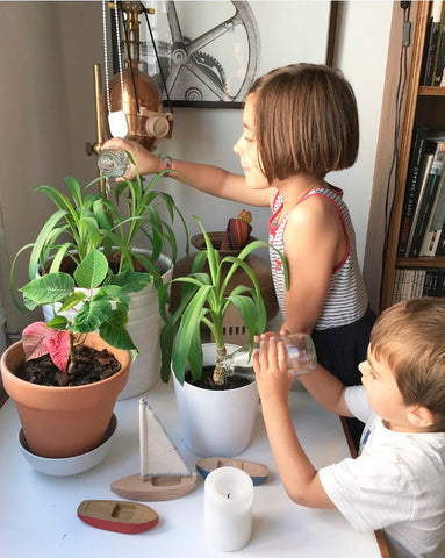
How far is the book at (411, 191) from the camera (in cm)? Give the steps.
Opposite edges: (422, 127), (402, 256)
True size ≈ 34.3 cm
Size in pixels = √((422 - 402)² + (256 - 127)²) = 131 px
Focal length ≈ 530 px
Depth = focal length · true size / size in pixels = 530 · 34.3 / 131 = 138.8 cm
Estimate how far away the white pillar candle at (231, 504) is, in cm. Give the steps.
Opposite edges: (228, 466), (228, 552)
True size ≈ 11.0 cm
Size in pixels = 552 - 466 = 86 px
Depth = focal length · true size / size in pixels = 530 · 11.0 / 86 = 67.8 cm
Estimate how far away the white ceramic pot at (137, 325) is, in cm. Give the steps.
Opposite edges: (45, 320), (151, 252)
True size ≈ 23.1 cm
Size in pixels = √((151 - 45)² + (320 - 252)²) = 126 px
Depth = focal length · true size / size in pixels = 530 · 23.1 / 126 = 97.2 cm
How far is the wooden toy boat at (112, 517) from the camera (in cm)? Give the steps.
Opposite edges: (76, 510), (159, 522)
True size ≈ 11.2 cm
Size in pixels = √((159 - 76)² + (522 - 510)²) = 84 px
Depth = focal length · true size / size in pixels = 530 · 11.2 / 84 = 70.7 cm
